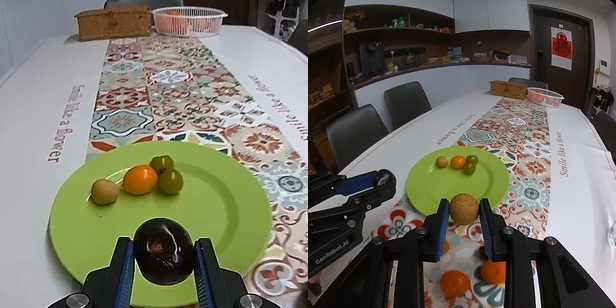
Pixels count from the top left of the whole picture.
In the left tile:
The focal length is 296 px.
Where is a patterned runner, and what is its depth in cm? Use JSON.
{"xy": [167, 86], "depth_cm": 56.6}
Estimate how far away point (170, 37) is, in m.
0.906
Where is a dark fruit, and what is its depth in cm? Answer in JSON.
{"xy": [163, 251], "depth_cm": 10.7}
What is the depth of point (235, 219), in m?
0.280
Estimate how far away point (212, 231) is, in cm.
27.6
